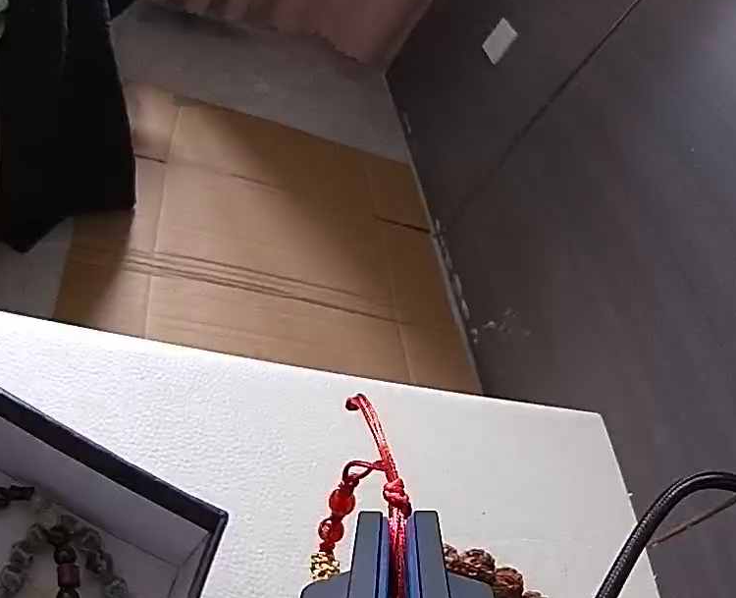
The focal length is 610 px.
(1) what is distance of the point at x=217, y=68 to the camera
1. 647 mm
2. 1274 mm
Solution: 2.
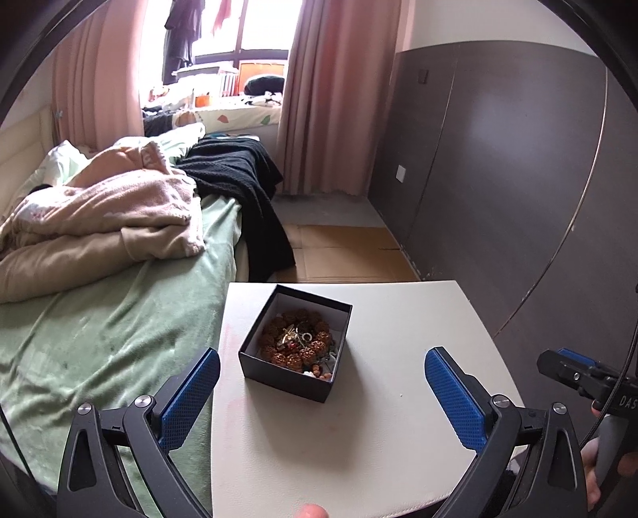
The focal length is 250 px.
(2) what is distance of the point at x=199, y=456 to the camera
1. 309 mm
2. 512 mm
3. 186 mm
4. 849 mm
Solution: 3.
